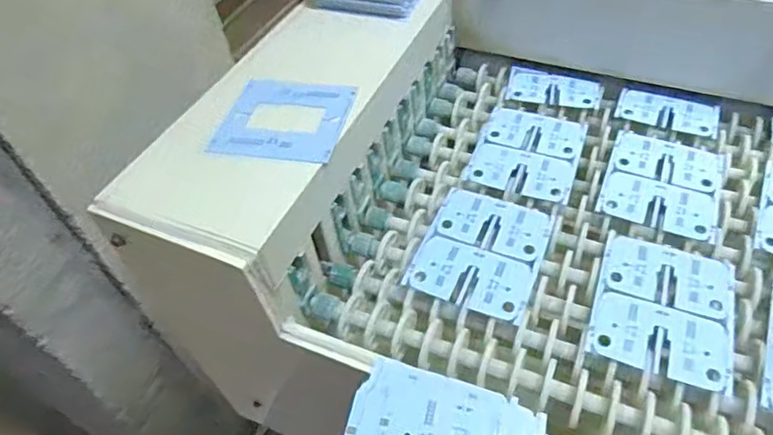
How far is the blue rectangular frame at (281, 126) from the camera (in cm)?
50.5
